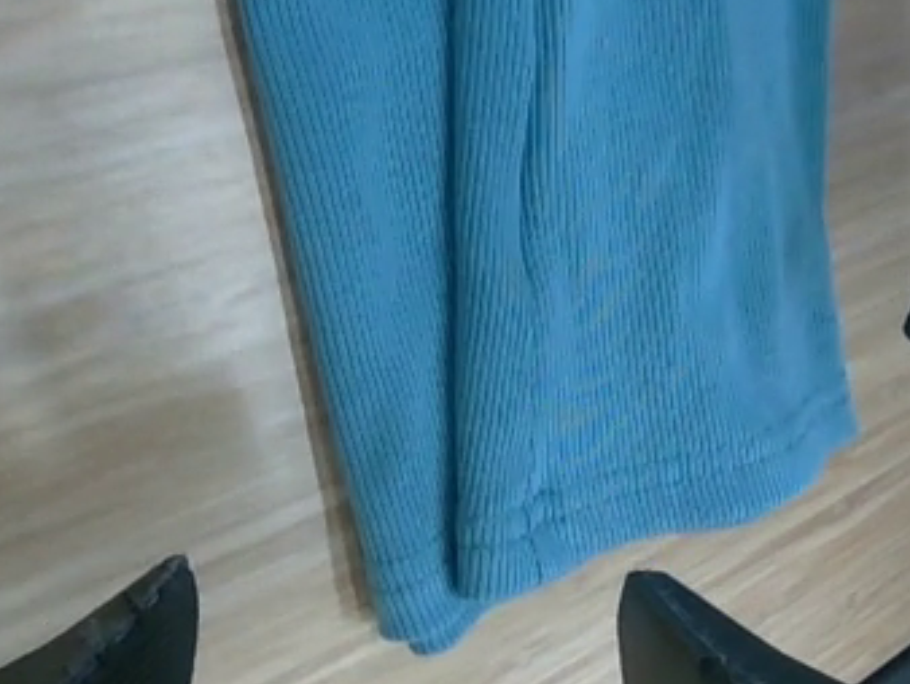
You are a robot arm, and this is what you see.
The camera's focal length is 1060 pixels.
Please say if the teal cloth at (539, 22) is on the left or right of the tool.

right

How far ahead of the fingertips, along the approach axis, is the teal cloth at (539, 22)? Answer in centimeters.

8.8 centimeters

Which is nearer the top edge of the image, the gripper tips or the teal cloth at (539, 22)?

the teal cloth at (539, 22)

